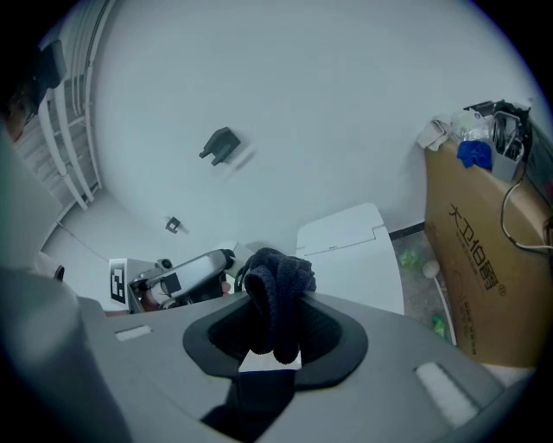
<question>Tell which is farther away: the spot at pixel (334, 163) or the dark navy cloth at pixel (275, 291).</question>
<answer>the spot at pixel (334, 163)</answer>
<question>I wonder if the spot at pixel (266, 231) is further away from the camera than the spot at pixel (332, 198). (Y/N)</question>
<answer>Y</answer>
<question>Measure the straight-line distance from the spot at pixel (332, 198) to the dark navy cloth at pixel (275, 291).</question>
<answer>approx. 68.2 cm</answer>
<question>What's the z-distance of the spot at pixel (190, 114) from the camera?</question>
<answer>approx. 46.4 cm</answer>
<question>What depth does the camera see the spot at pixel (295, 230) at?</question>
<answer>approx. 91.3 cm</answer>
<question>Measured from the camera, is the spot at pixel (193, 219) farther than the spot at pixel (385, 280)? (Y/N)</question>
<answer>Y</answer>
